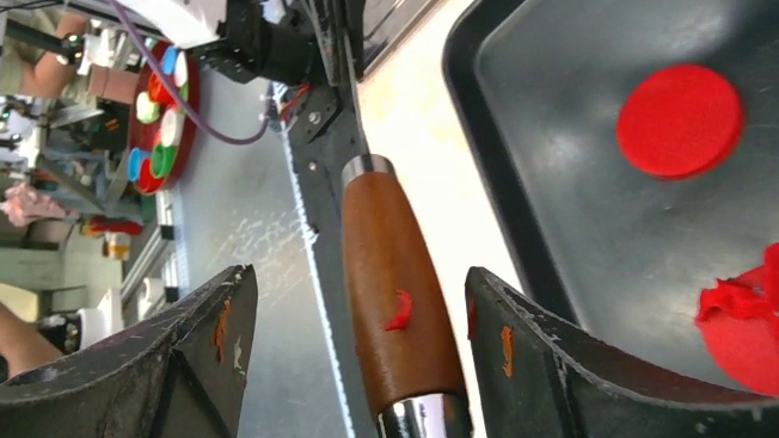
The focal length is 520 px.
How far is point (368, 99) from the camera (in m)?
0.520
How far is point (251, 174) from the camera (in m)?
0.700
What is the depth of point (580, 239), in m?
0.327
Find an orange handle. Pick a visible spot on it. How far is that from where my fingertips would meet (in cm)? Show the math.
Where the fingertips would meet: at (358, 277), depth ≈ 14.9 cm
Orange handle: at (408, 357), depth ≈ 11.4 cm
Forward = object depth - fingertip depth = 11.4 - 14.9 = -3.5 cm
Right of the fingertips ≈ 1.2 cm
Down from the fingertips ≈ 1.3 cm
Straight-line distance = sqrt(forward^2 + right^2 + down^2) = sqrt((-3.5)^2 + 1.2^2 + 1.3^2) = 3.9 cm
